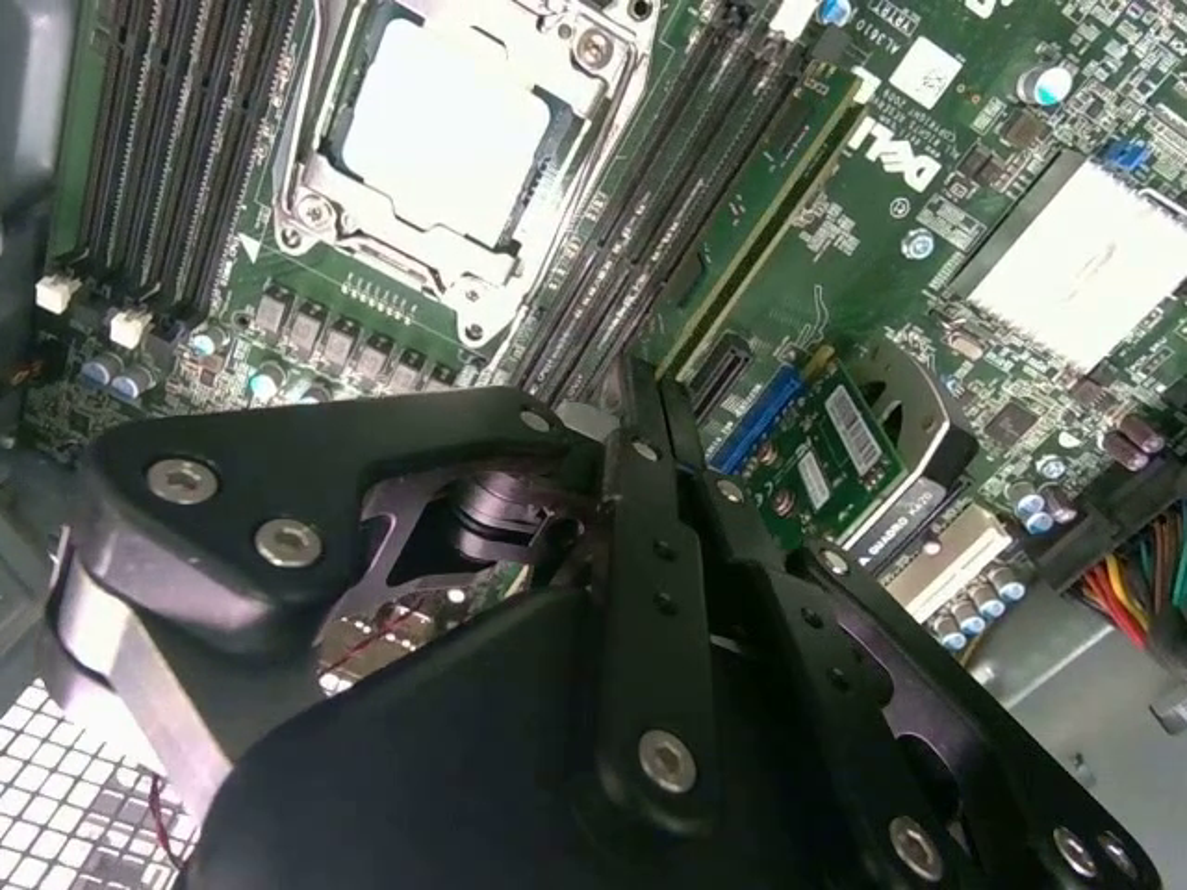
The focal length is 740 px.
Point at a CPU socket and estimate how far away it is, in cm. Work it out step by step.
Location: (464, 121)
Endpoints: (331, 54), (590, 190)
Apparent size = √((590 − 331)² + (190 − 54)²) = 293 px
True size ≈ 7.0 cm
Distance = focal length × true size / apparent size = 740 × 7.0 / 293 = 17.7 cm
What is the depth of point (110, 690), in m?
0.08
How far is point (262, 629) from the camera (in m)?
0.07
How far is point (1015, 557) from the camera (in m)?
0.24
